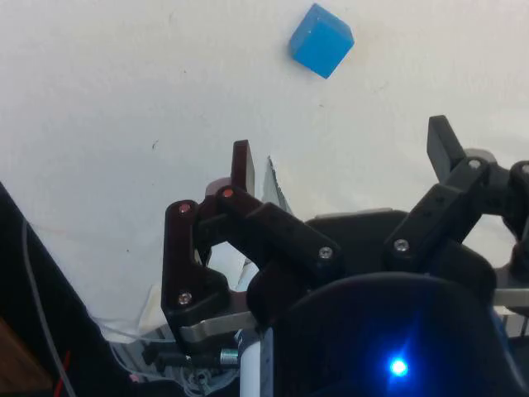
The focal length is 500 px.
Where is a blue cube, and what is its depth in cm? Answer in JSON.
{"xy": [321, 40], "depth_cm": 53.3}
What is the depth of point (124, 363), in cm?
104.0
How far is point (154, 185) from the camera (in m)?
0.717
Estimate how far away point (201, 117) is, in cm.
64.5
